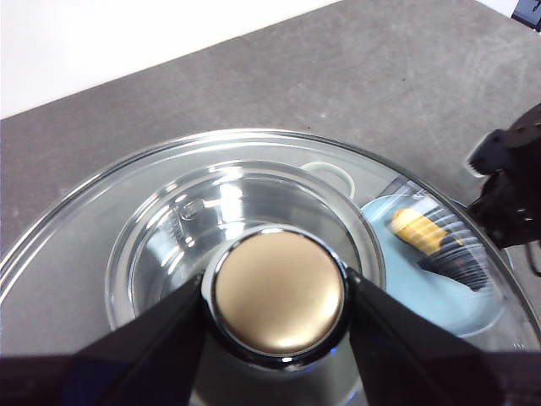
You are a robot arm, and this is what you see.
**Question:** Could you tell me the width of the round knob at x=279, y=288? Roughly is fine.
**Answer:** 35 mm

